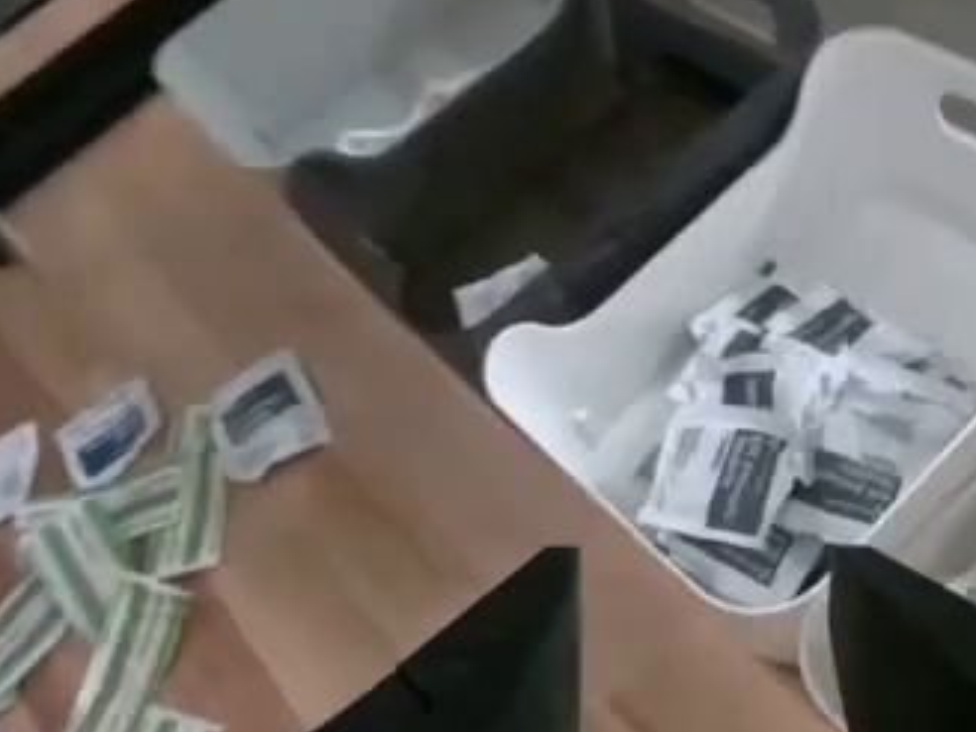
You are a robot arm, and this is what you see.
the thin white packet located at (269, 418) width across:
2.0 inches
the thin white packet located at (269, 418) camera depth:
16.8 inches
